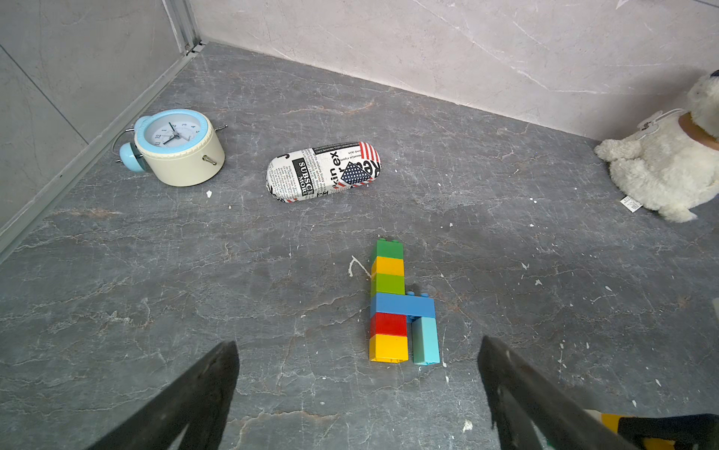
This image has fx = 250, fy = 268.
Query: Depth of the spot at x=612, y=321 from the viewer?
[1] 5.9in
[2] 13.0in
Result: 2
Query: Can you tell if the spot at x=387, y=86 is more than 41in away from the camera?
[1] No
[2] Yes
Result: 1
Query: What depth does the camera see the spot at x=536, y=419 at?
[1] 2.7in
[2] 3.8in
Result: 1
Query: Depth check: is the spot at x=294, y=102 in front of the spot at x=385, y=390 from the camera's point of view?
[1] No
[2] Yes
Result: 1
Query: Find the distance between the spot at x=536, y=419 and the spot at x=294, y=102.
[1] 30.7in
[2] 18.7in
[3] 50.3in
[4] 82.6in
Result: 2
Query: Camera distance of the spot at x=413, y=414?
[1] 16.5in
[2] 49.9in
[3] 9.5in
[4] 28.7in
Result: 3
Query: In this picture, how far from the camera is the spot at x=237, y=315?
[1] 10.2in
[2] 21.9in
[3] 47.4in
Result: 1
